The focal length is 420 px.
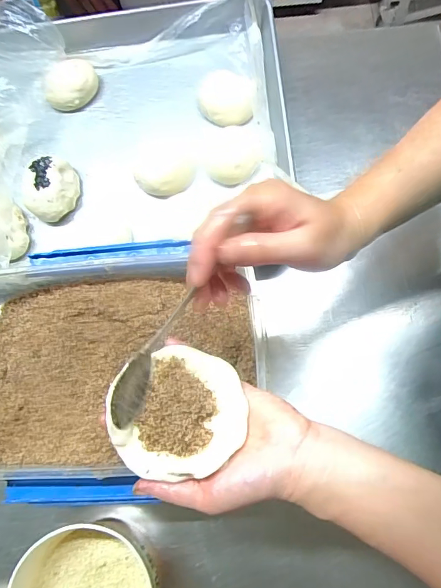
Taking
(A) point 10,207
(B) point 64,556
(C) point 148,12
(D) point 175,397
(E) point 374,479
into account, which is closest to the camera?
(E) point 374,479

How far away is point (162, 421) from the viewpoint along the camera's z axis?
302 millimetres

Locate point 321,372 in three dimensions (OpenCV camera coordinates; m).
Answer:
(0.112, 0.087, 0.470)

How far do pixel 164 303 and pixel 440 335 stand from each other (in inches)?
11.84

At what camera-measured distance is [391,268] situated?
1.597 feet

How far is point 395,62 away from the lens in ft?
1.90

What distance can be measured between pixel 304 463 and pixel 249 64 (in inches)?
21.14

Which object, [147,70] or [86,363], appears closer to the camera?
[86,363]

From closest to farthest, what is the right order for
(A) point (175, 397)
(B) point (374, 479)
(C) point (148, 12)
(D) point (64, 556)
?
(B) point (374, 479) < (A) point (175, 397) < (D) point (64, 556) < (C) point (148, 12)

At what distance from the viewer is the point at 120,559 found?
0.41 meters

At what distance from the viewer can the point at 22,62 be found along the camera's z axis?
1.965 feet

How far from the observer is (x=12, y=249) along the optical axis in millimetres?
532

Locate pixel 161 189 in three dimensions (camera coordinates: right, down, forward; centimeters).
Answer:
(-7.5, -13.4, 53.8)

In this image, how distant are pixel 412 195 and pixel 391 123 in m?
0.29

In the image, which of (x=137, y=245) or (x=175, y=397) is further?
(x=137, y=245)

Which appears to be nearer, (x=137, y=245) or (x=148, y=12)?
(x=137, y=245)

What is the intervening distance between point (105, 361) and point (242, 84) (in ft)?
1.36

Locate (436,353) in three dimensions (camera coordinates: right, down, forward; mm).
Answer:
(234, 64, 456)

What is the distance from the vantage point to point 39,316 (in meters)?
0.46

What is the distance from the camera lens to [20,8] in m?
0.58

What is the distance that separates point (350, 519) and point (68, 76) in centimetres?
64.2

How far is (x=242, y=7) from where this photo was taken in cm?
59.1

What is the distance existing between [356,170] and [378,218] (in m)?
0.26
